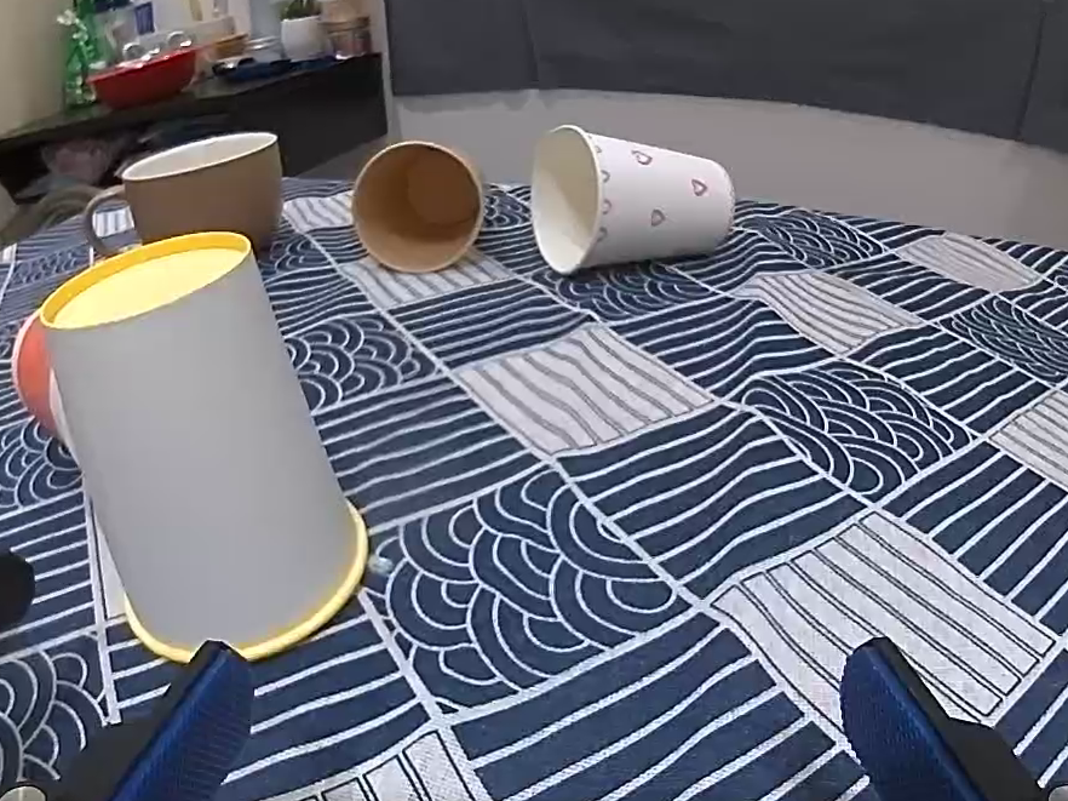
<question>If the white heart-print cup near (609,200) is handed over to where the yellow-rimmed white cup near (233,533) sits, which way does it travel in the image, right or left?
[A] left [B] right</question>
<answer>A</answer>
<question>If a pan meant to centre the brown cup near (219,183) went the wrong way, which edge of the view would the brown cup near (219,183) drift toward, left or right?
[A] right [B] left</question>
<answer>B</answer>
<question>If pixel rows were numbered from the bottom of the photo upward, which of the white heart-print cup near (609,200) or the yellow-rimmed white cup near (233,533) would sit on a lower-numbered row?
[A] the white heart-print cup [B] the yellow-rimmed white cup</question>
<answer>B</answer>
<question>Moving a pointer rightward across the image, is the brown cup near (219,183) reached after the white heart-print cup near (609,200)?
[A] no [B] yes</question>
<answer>A</answer>
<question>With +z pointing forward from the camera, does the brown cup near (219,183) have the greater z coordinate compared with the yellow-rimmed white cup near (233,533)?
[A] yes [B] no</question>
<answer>A</answer>
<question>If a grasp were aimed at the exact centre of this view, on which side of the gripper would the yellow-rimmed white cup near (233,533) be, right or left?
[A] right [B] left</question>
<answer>B</answer>
